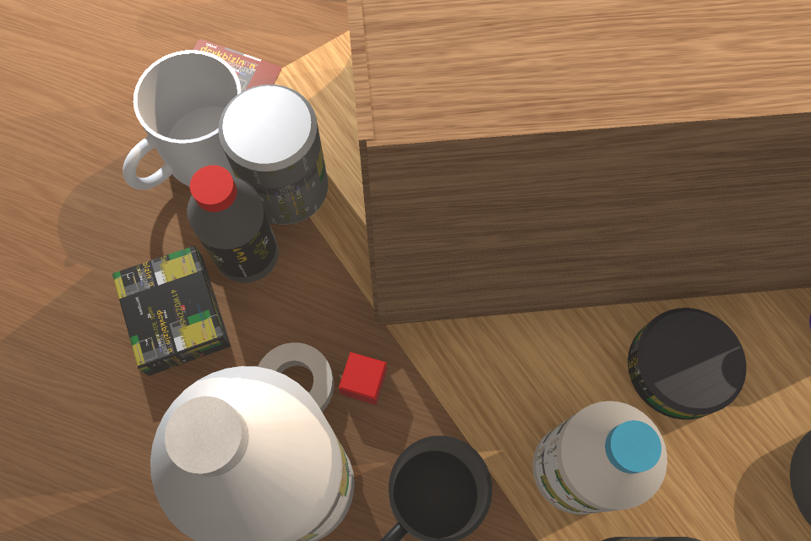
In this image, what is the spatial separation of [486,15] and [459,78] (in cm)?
3.8

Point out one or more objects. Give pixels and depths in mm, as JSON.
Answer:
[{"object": "cube", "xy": [362, 378], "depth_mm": 591}, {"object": "bottle", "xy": [601, 460], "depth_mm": 470}]

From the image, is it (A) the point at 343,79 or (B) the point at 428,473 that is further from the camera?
(A) the point at 343,79

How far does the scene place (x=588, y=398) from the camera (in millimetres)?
617

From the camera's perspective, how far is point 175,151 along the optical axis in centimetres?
60.9

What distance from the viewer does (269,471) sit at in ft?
1.096

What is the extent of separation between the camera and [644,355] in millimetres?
594

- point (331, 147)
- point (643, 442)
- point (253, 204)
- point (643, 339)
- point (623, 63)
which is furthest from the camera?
point (331, 147)

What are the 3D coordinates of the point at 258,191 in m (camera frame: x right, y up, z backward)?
(-0.115, 0.062, -0.599)

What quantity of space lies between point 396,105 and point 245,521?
7.89 inches

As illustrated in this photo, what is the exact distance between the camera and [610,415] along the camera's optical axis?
0.488 meters

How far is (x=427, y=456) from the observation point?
59.8 centimetres

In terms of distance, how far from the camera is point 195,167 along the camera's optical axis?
63.3 cm

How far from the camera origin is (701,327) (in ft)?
1.974

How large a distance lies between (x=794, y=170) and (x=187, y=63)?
0.463 metres

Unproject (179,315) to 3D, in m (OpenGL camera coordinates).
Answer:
(-0.179, -0.036, -0.607)

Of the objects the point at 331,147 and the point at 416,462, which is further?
the point at 331,147

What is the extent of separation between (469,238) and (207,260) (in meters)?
0.281
